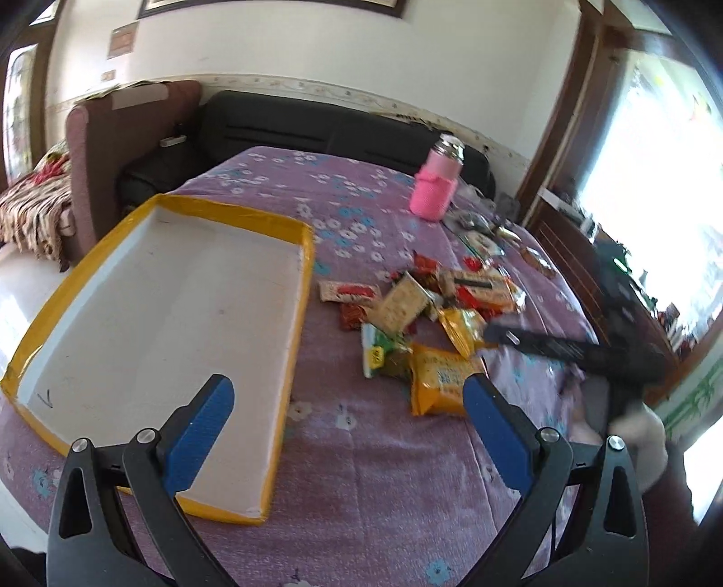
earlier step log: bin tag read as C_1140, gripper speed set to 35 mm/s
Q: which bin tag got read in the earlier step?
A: The bin tag was read as C_1140.
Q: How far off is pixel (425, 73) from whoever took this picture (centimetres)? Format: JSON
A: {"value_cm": 127.5}
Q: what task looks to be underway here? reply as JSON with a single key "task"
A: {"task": "moving packaged snacks from the table into the white box"}
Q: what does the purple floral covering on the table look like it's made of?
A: Fabric, maybe cotton
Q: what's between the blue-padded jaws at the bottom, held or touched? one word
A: Nothing
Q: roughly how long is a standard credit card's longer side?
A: About 8.6 cm
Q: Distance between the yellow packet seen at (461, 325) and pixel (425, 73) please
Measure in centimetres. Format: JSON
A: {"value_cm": 176.6}
